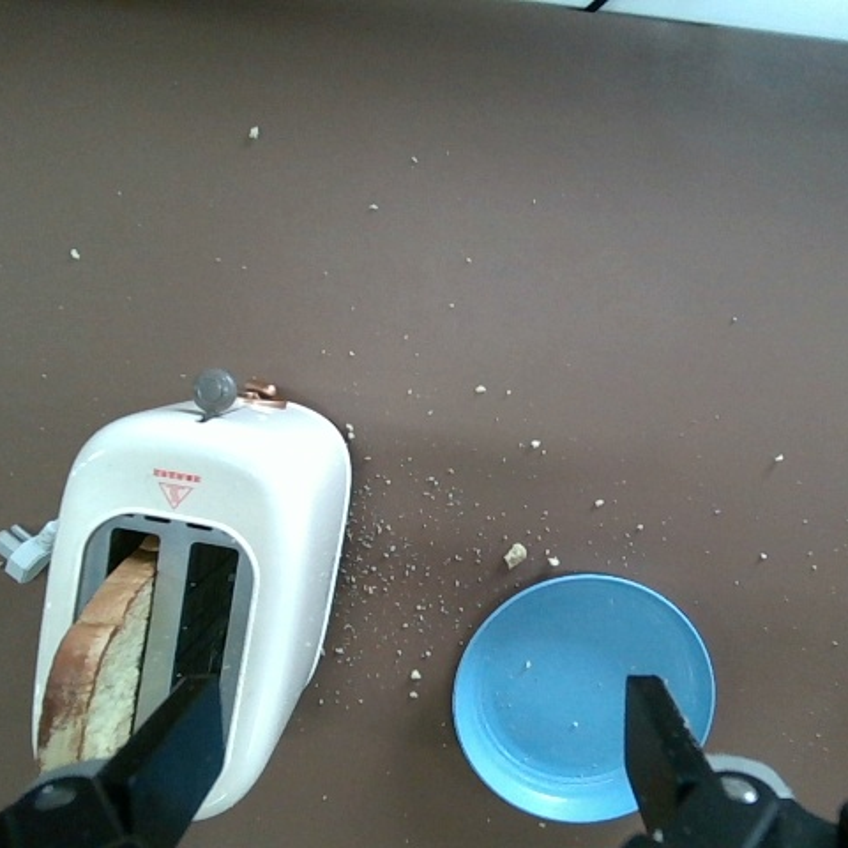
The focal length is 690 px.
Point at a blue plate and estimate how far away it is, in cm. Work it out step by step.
Location: (546, 663)
Opposite edges: (489, 786), (672, 604)
Apparent span = √((672 - 489)² + (786 - 604)²) = 258 px
Actual span ≈ 19.7 cm
Distance = focal length × actual span / apparent span = 690 × 19.7 / 258 = 52.7 cm
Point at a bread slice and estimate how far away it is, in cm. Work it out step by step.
Location: (96, 670)
Opposite edges: (80, 760), (108, 577)
Apparent span = √((108 - 80)² + (760 - 577)²) = 185 px
Actual span ≈ 8.1 cm
Distance = focal length × actual span / apparent span = 690 × 8.1 / 185 = 30.2 cm
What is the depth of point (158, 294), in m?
0.491
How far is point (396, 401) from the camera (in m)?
0.506
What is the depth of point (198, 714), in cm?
13.7
